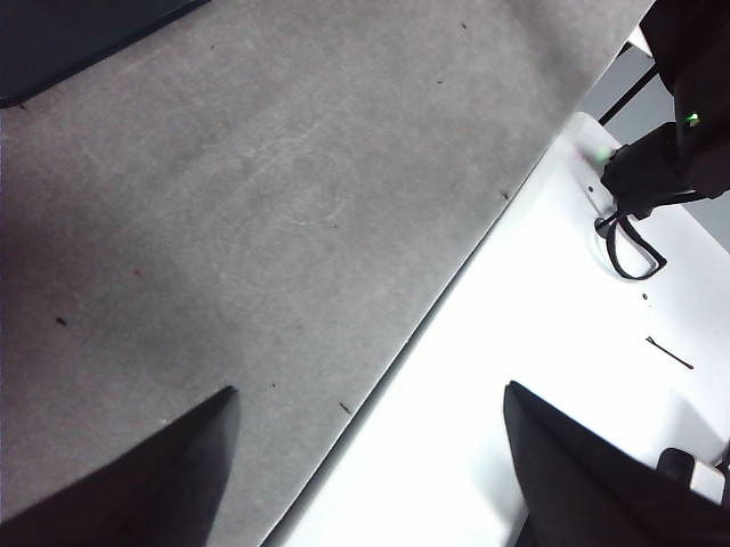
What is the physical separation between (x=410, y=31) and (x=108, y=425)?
0.360 meters

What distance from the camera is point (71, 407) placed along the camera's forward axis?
25.1 centimetres

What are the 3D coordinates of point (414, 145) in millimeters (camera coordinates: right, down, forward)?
(31, -98, 392)

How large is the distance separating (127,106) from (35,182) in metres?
0.068

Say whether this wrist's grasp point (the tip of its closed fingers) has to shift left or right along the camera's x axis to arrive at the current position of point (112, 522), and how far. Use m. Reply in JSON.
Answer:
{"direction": "left", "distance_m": 0.037}

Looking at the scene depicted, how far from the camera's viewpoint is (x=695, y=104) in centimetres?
39.6

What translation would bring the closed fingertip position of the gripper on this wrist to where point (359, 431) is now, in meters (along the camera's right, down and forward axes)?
(-0.009, 0.064, 0.187)

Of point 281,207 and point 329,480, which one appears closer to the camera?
point 329,480

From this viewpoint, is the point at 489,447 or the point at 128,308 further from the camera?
the point at 489,447

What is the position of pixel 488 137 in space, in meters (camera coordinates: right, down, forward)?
(0.095, -0.113, 0.429)

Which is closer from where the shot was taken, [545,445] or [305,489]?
[545,445]

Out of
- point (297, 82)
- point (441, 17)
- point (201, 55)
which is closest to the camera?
point (201, 55)

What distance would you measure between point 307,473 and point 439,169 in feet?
0.775

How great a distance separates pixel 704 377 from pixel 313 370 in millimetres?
360

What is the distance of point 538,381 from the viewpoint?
378mm

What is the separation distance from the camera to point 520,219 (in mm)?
417

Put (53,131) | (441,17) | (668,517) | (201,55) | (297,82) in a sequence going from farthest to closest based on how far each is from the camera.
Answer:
(441,17) > (297,82) > (201,55) > (53,131) > (668,517)

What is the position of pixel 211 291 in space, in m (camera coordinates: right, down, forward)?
(-0.092, 0.010, 0.296)

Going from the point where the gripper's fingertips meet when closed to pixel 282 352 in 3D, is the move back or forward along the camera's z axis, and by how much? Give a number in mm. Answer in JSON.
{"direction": "forward", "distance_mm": 180}

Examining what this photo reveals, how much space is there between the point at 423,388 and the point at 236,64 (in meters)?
0.247

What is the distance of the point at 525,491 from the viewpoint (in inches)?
4.26

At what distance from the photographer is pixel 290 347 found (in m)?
0.306

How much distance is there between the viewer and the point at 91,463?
24.8 centimetres

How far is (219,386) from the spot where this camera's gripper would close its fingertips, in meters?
0.184

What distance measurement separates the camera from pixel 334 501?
11.48 inches

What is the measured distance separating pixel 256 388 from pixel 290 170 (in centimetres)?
14.2

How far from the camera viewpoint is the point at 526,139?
1.469 feet
